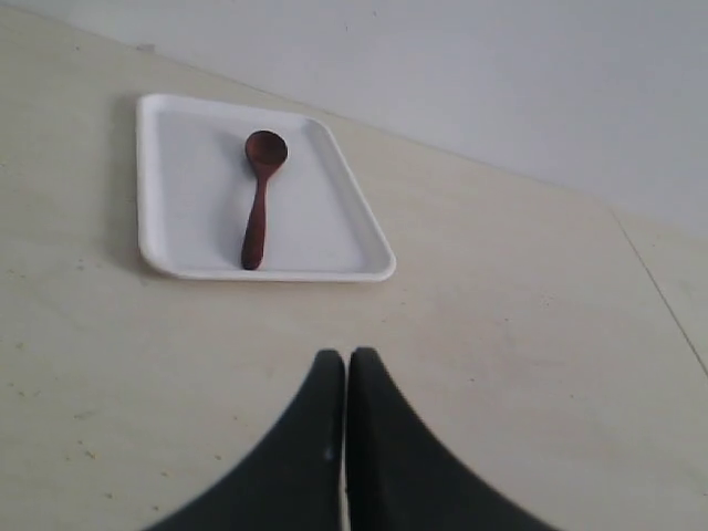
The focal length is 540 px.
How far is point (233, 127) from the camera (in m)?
0.56
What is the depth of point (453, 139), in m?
0.67
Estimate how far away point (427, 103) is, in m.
0.65
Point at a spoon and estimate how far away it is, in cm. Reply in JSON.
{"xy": [267, 149], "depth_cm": 51.8}
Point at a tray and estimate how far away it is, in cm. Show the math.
Location: (325, 237)
Edges: (138, 186), (360, 189)
Size in the image = √((360 − 138)² + (189 − 186)²) = 222 px
Physical size ≈ 19.9 cm
Depth = focal length × physical size ÷ size in the image = 540 × 19.9 ÷ 222 = 48.4 cm
